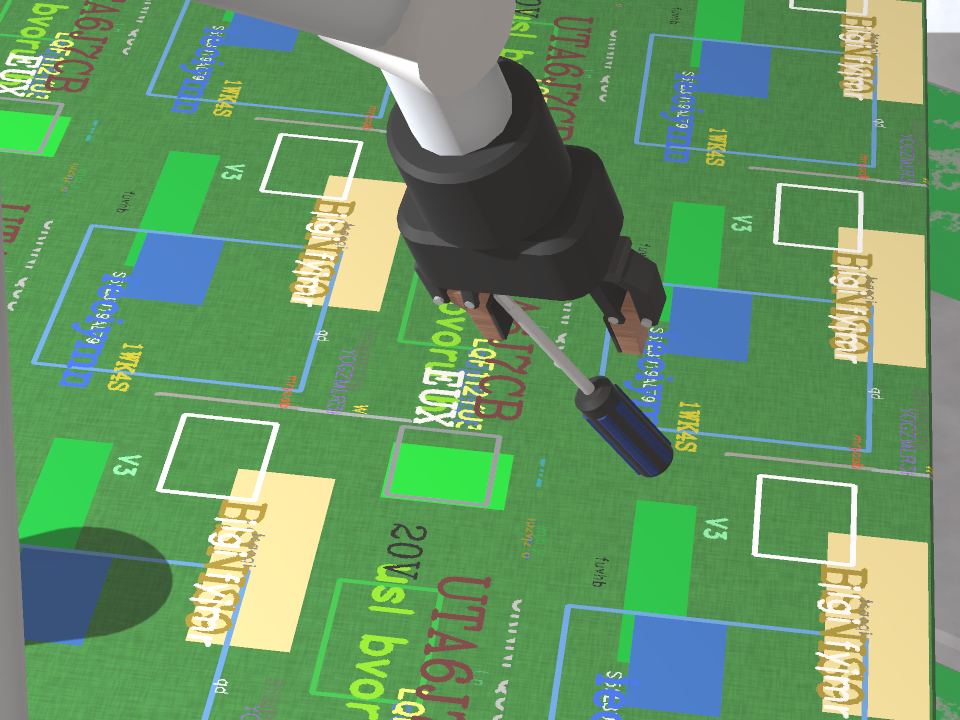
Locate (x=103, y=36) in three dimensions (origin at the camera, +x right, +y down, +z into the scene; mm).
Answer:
(-248, -213, 2037)

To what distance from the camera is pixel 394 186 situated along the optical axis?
1.894 metres

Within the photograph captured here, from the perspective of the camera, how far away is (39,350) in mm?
1726

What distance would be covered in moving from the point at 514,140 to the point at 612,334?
0.477 feet

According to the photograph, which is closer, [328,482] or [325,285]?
[328,482]

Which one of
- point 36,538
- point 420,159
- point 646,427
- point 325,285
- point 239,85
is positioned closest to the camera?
point 420,159

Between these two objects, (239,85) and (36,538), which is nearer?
(36,538)

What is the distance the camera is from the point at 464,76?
1172 millimetres

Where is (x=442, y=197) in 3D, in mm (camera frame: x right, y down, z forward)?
(-15, -64, 1227)

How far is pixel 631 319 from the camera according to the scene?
4.322 ft

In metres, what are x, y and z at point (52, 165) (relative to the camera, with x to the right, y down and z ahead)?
(-0.262, -0.119, 1.895)

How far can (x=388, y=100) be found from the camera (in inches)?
78.10

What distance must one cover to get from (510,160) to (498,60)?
0.050 metres

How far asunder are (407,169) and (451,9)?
0.318 ft

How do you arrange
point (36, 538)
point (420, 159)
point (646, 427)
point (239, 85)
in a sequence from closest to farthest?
1. point (420, 159)
2. point (646, 427)
3. point (36, 538)
4. point (239, 85)

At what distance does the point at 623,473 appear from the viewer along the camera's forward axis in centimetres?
165.5

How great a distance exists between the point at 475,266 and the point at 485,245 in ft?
0.086

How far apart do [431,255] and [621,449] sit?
180 mm

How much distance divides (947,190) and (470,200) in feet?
8.260

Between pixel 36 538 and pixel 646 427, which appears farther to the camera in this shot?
pixel 36 538

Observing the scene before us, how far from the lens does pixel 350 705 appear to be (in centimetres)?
148.5

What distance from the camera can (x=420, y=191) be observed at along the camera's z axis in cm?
123.3

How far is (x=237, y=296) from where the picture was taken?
5.846ft
